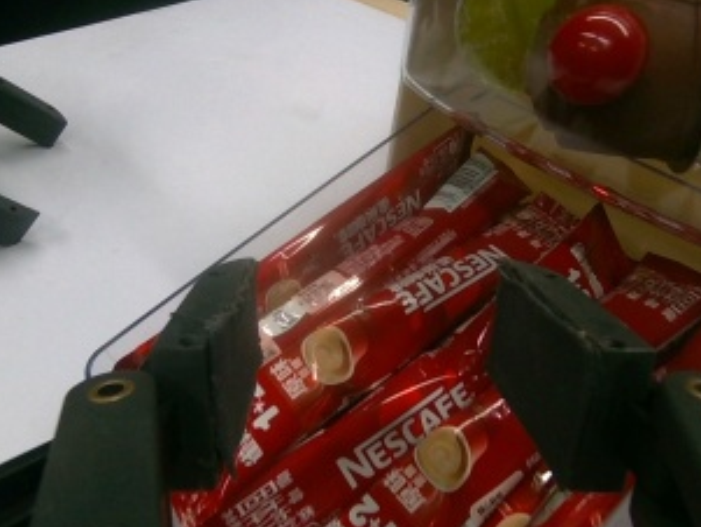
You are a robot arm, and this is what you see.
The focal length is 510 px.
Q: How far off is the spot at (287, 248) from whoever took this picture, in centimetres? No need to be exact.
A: Approx. 15 cm.
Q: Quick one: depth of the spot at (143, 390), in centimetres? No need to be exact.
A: Approx. 6 cm.
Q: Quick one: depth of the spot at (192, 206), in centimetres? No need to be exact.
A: Approx. 27 cm.
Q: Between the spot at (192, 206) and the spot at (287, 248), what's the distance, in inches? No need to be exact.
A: Approx. 5 in.
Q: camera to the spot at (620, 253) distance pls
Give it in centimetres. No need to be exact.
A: Approx. 16 cm.
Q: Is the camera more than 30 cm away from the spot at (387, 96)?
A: Yes.
